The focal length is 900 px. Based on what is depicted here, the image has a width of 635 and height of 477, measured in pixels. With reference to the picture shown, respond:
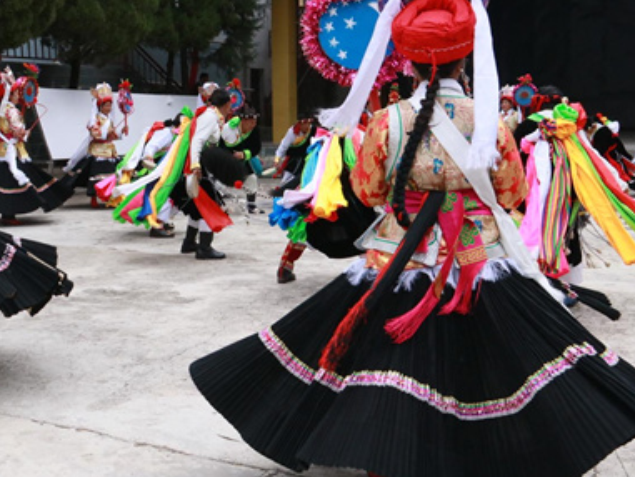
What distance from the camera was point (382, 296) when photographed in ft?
10.2

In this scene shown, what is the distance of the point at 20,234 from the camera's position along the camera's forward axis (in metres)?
10.1

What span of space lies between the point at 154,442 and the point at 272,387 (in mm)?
935

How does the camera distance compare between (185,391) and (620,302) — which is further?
(620,302)

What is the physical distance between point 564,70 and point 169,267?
826 inches

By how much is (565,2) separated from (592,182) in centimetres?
2174

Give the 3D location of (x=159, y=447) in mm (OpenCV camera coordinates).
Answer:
(-669, 883, 3788)

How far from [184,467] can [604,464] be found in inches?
66.8

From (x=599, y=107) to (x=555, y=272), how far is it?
868 inches

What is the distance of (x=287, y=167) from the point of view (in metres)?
10.4

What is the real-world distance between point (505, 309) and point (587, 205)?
3.25m

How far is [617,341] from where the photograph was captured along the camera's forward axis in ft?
18.5

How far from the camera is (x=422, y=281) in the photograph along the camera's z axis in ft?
10.3

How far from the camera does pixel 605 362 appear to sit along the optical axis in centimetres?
301

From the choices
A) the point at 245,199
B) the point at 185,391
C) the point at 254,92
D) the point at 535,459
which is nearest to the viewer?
the point at 535,459

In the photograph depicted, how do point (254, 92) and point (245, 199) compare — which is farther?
point (254, 92)

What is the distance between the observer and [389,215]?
333cm

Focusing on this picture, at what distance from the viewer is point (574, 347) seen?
2987 mm

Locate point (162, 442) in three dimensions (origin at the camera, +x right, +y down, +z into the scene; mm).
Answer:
(-666, 876, 3848)

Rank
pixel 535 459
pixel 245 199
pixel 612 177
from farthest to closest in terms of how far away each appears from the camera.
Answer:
1. pixel 245 199
2. pixel 612 177
3. pixel 535 459

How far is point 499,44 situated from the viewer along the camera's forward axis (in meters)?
27.2

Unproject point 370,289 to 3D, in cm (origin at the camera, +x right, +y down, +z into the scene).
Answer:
(18, 18, 314)
